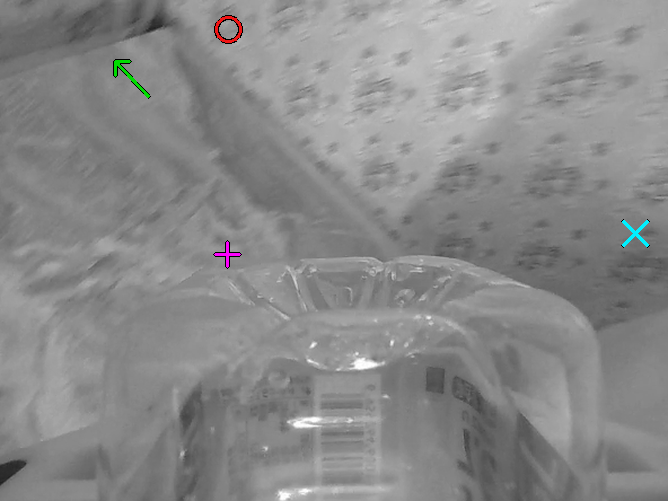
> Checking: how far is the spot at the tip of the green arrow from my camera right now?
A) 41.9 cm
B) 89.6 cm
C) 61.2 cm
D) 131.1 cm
A)
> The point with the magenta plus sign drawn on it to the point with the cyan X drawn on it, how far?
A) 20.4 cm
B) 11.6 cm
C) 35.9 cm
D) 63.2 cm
C)
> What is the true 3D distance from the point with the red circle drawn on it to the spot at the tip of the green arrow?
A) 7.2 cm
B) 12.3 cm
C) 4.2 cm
B)
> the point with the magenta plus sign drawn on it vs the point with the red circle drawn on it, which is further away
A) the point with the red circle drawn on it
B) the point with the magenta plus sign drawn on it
A)
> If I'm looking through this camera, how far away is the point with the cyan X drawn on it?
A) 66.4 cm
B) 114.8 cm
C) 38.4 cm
C)
